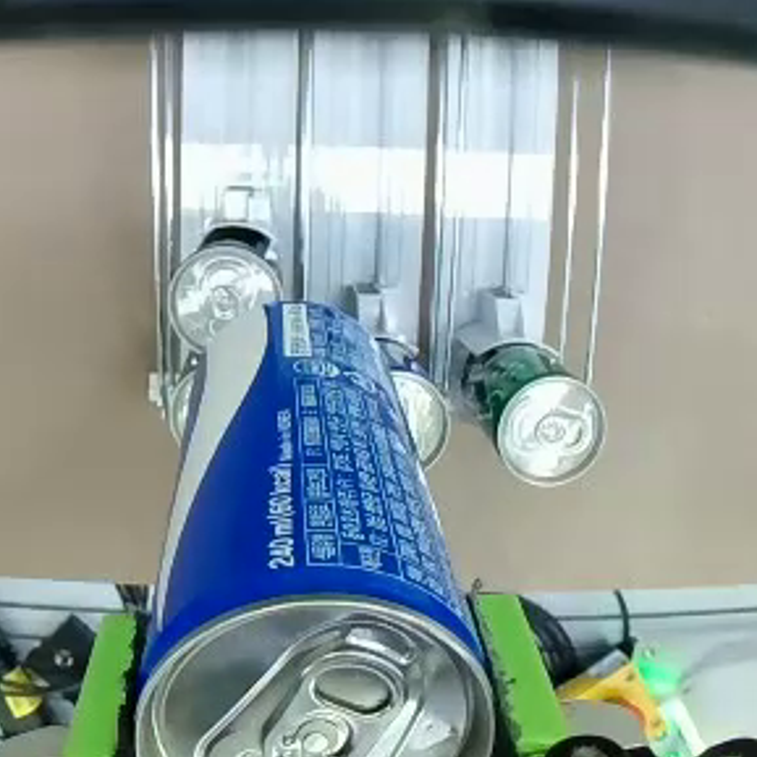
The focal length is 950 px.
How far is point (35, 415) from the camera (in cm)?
57.2
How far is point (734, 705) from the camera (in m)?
0.696
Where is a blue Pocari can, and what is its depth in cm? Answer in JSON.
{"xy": [313, 705], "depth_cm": 12.1}
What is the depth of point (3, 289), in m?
0.552
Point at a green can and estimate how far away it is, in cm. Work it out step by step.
Position in the image: (535, 409)
Edges: (491, 438), (580, 382)
Apparent span = √((580 − 491)² + (438 − 382)²) = 105 px
Actual span ≈ 4.8 cm
Depth = focal length × actual span ÷ apparent span = 950 × 4.8 ÷ 105 = 43.4 cm
